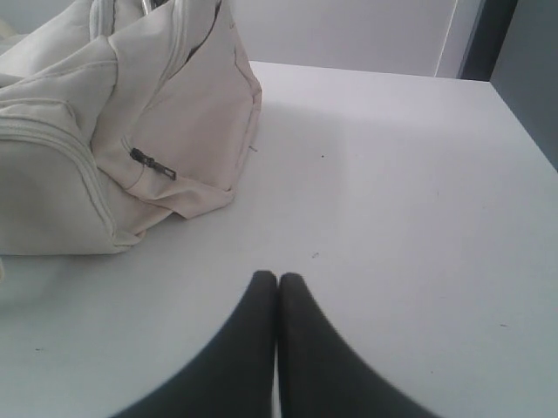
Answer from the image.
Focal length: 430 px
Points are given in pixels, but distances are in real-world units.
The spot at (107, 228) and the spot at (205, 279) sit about three inches from each other.
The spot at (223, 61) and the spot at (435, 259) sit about eleven inches from each other.
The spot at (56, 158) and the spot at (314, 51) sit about thirty-eight inches from each other.
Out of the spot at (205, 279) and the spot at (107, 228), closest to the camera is the spot at (107, 228).
